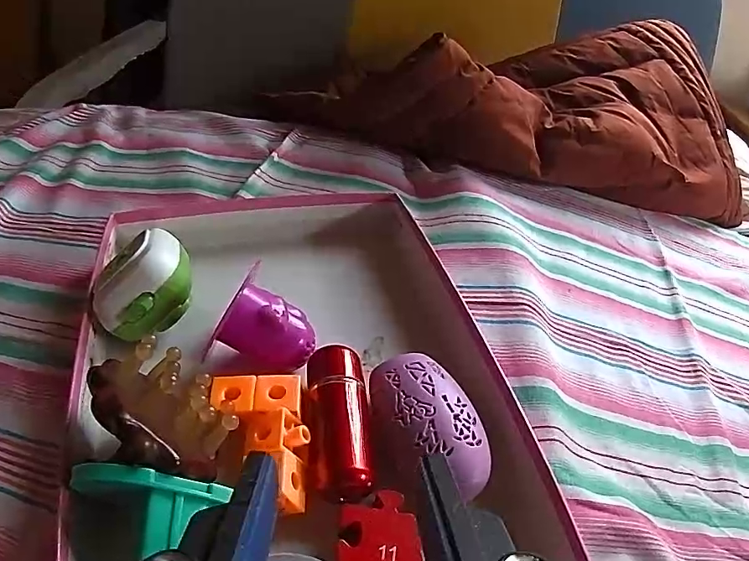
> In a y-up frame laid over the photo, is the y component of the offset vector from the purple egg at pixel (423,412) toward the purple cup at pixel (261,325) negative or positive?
Positive
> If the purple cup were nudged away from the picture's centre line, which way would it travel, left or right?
Left
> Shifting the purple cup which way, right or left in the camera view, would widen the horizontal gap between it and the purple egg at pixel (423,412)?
Left
